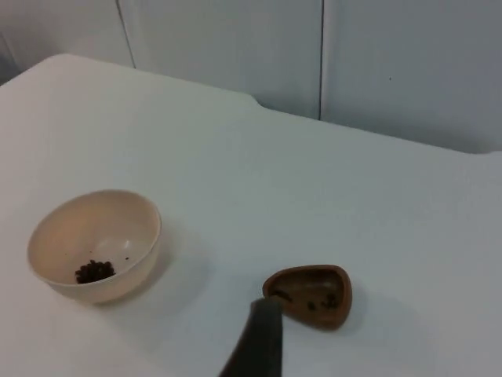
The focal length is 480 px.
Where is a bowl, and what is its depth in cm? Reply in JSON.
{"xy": [112, 225], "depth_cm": 60.0}
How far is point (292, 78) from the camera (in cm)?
78.8
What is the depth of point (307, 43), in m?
0.73
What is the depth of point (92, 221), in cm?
59.3
